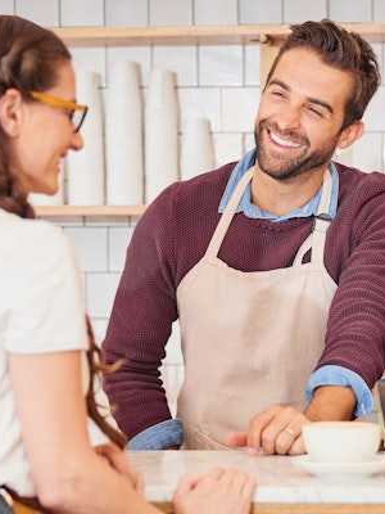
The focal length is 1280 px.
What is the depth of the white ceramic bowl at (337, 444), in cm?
177.1
